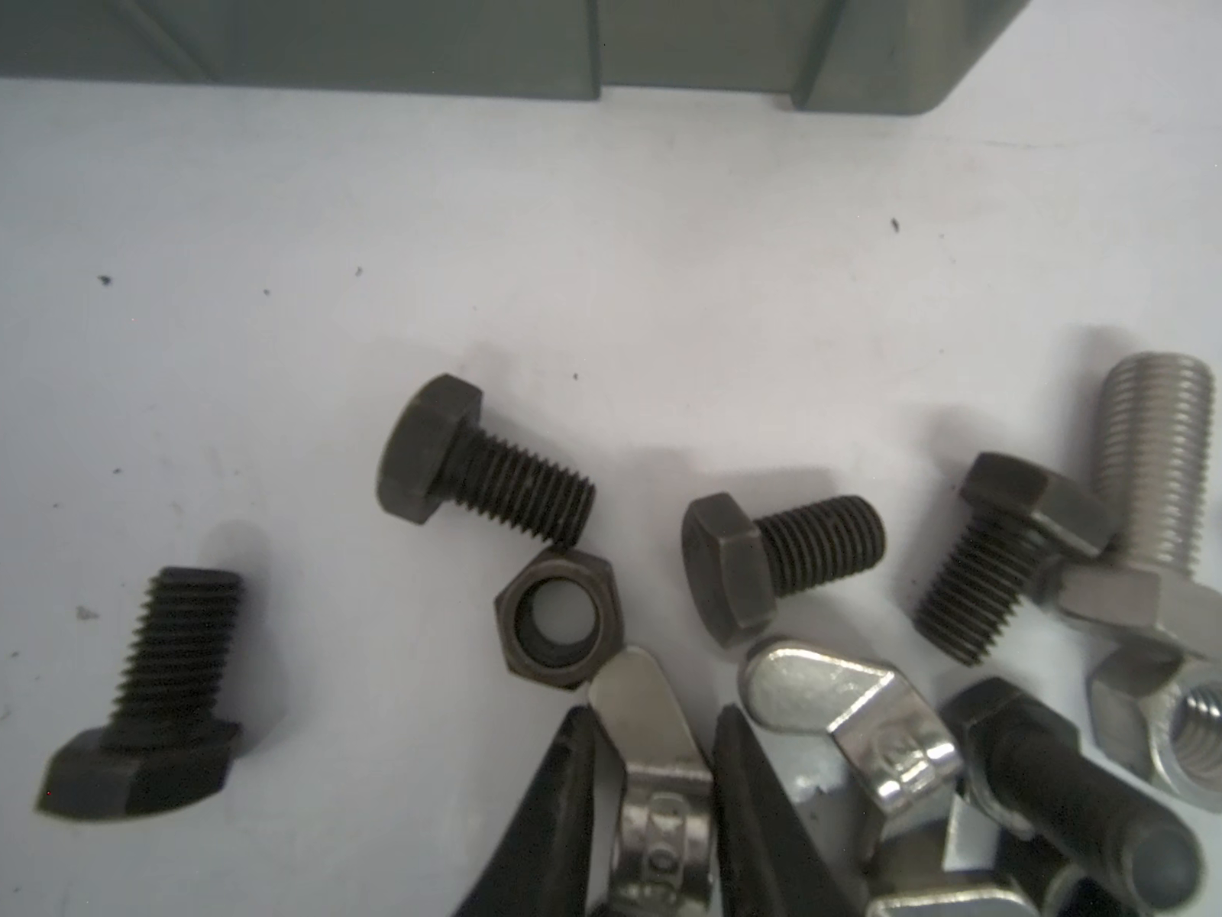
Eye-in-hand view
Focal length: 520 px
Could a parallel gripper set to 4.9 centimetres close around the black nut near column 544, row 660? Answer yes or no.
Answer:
yes
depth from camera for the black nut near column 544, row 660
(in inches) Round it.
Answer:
about 3 inches
